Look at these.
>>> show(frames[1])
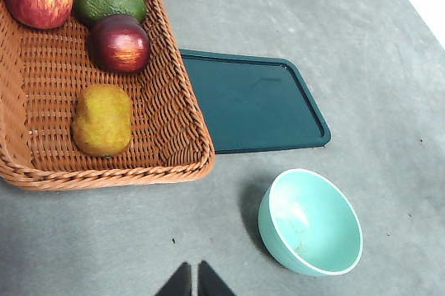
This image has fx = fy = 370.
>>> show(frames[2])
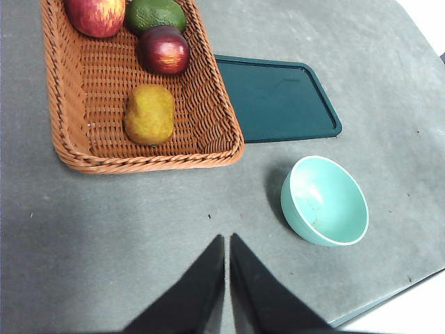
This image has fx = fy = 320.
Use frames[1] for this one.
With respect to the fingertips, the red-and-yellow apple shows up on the left side of the frame.
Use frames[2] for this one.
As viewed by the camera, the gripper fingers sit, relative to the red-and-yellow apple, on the right.
